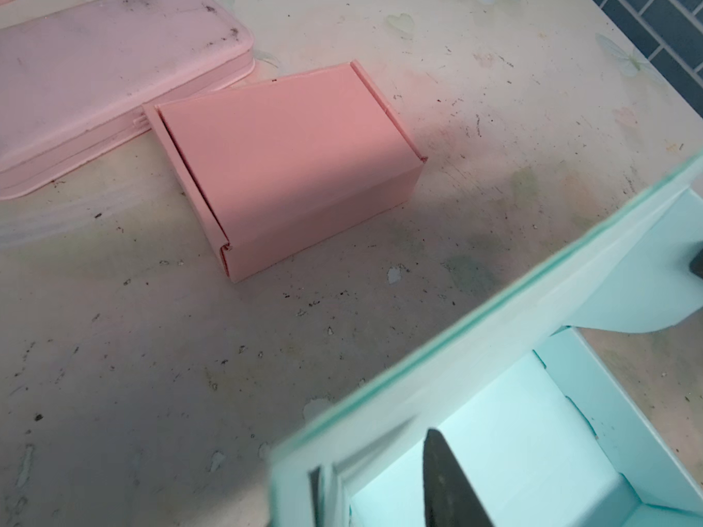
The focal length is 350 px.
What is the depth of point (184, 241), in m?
0.224
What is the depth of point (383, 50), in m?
0.364
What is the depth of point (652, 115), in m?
0.458
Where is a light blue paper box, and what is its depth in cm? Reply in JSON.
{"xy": [562, 454], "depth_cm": 22.7}
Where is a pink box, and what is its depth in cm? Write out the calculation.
Position in the image: (293, 156)
Endpoints: (260, 83), (333, 234)
Size in the image = sqrt((333 - 260)**2 + (234 - 83)**2) = 168 px
Real size ~ 10.9 cm
Depth = focal length * real size / size in the image = 350 * 10.9 / 168 = 22.7 cm
